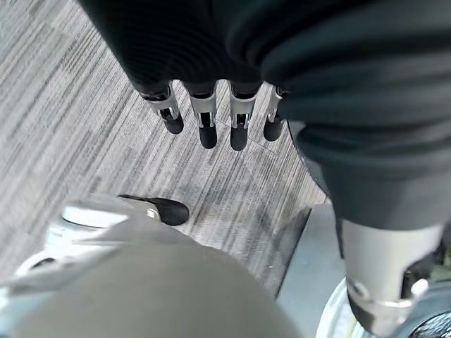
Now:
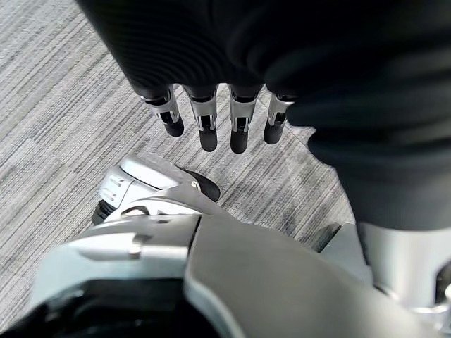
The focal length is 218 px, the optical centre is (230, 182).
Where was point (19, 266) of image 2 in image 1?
out of view
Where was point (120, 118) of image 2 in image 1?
[64, 164]
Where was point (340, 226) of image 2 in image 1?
[310, 209]
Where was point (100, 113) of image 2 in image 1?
[40, 165]
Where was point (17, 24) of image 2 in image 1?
out of view
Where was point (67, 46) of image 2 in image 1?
out of view
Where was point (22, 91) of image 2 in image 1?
out of view
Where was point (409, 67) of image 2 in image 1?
on the gripper
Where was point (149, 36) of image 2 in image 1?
on the gripper
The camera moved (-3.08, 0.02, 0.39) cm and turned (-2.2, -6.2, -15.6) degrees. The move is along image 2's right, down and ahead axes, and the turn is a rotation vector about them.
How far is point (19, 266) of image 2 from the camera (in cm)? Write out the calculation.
In image 1: out of view, so can't triangulate
Estimated depth ~ 50.2 cm
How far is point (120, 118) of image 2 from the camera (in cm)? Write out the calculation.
In image 1: (64, 164)
Lens distortion: small
Without the rotation = (64, 164) rotated by (2.2, 6.2, 15.6) degrees = (108, 119)
Parallax in x = 108 - 120 = -12 px
Pixels from centre = 108 - 230 = -122 px
Depth = (focal length * move right - pixels from centre * move ahead) / parallax = (218 * (-3.08) - (-122) * 0.39) / (-12) = (-671.44 - (-47.58)) / (-12) = -623.86 / (-12) = 52.0 cm
